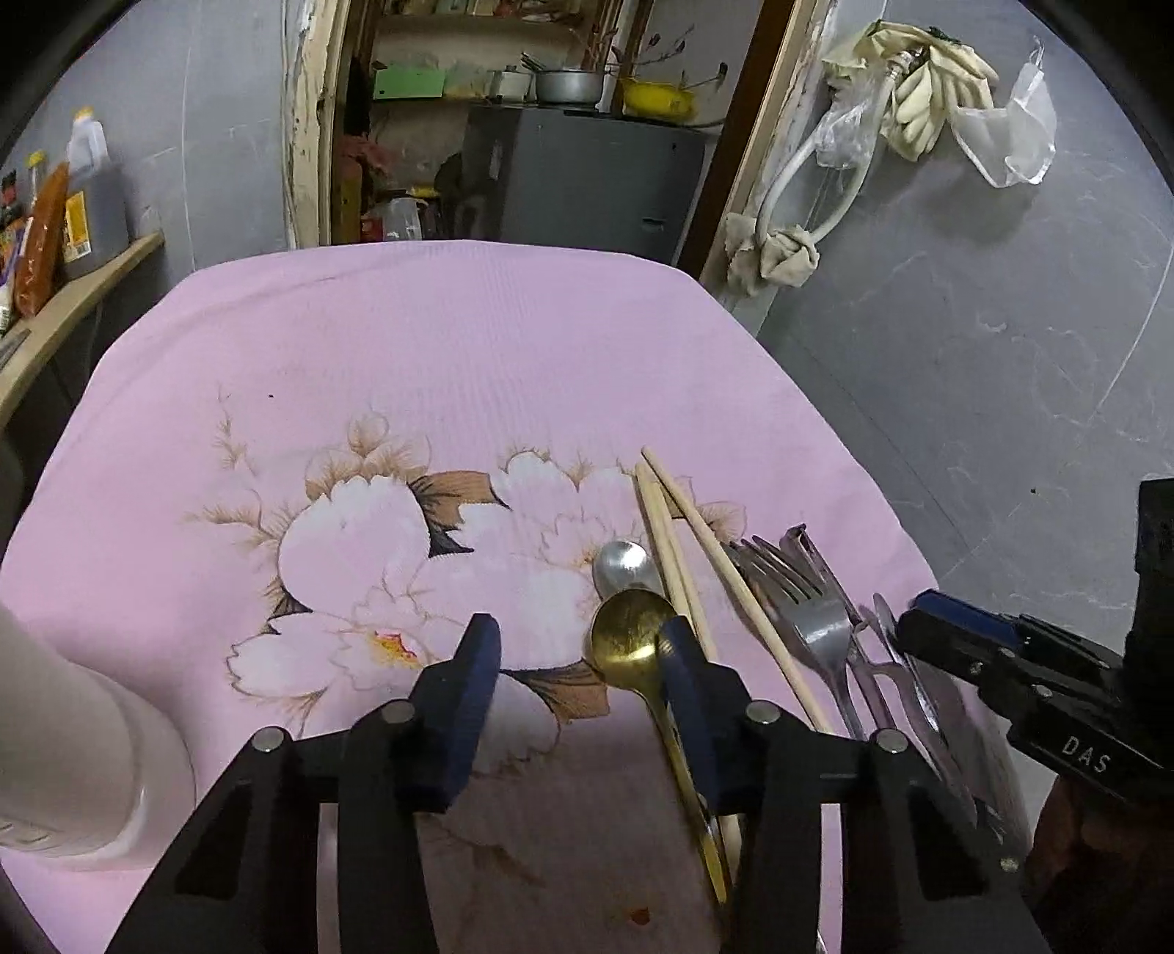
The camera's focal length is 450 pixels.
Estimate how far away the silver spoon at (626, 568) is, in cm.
15.2
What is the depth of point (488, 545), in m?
0.143
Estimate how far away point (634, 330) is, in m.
0.263
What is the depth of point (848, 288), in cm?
60.4
